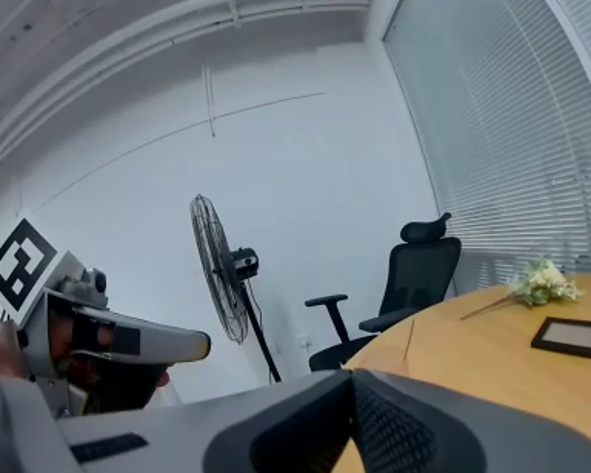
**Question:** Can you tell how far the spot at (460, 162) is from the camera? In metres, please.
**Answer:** Maybe 0.992 m.

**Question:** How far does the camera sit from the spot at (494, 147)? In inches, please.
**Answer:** 29.1 in, roughly.

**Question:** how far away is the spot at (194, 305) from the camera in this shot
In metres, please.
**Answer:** Roughly 1.646 m.

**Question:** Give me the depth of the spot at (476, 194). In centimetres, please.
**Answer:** Looks like 92.9 cm.

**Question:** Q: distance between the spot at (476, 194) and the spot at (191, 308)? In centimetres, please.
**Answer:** Roughly 194.7 cm.

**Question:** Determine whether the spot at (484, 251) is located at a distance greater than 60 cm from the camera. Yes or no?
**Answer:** yes

